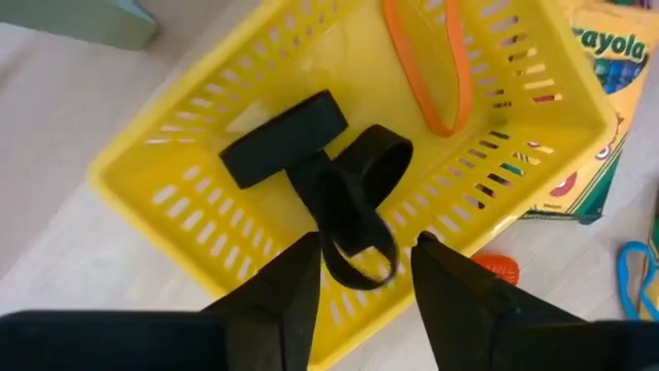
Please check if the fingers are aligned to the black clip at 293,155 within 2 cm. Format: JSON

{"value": false}

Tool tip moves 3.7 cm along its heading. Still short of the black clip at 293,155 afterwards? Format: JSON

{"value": true}

